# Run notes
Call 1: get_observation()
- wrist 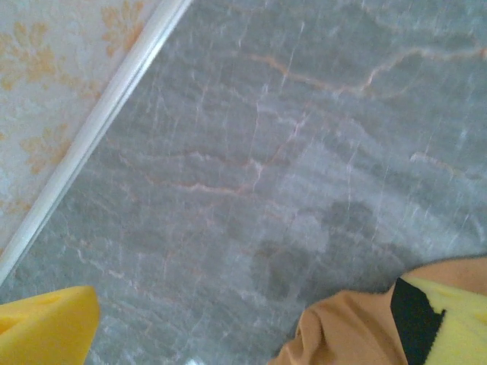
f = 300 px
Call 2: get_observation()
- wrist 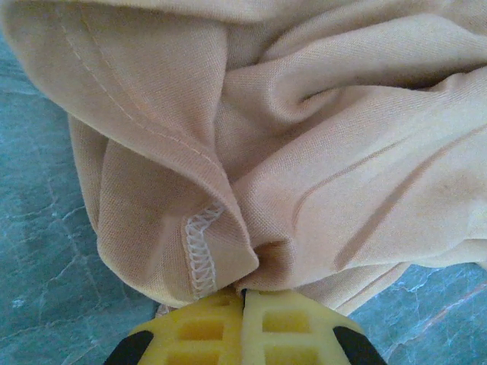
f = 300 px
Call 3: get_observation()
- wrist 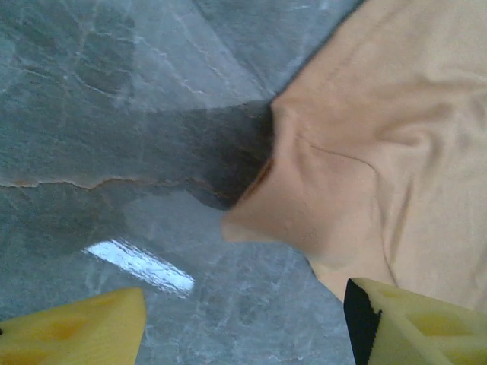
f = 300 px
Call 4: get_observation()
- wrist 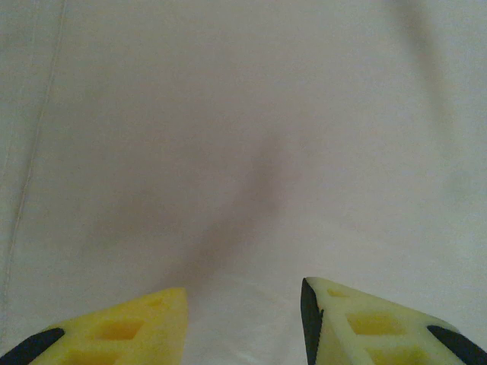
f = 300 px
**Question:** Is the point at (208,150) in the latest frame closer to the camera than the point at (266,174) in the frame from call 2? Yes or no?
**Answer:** no

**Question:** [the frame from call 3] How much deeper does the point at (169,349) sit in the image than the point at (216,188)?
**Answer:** roughly 0.022m

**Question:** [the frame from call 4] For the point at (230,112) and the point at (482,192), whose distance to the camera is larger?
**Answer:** the point at (482,192)

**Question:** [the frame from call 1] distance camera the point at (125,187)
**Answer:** roughly 0.228m

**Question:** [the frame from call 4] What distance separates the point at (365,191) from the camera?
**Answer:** roughly 0.139m

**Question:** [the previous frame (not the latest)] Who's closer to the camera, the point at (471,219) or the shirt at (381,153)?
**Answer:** the shirt at (381,153)

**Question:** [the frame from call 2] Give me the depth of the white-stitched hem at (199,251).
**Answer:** roughly 0.080m

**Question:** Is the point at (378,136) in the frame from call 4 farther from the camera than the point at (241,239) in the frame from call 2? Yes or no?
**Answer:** yes

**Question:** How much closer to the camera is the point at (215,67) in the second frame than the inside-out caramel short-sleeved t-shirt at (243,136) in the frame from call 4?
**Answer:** 0.041m

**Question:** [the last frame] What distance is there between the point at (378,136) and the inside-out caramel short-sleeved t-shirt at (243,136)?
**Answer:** roughly 0.064m

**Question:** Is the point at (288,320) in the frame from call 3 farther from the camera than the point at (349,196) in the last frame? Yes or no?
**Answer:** yes

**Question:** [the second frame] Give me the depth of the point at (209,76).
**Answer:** roughly 0.075m

